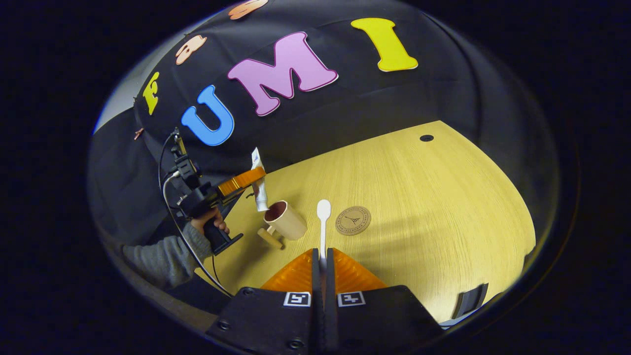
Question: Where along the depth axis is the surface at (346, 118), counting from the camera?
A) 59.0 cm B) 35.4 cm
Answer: A

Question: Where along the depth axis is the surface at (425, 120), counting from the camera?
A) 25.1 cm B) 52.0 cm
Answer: B

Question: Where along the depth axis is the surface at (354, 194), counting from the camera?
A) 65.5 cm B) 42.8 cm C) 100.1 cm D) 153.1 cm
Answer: B

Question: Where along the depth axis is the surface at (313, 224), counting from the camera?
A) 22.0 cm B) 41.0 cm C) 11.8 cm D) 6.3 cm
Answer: B

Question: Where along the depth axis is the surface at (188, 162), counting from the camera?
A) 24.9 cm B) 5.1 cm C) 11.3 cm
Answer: A

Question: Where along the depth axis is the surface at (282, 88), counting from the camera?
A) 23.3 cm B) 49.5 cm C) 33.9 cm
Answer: B

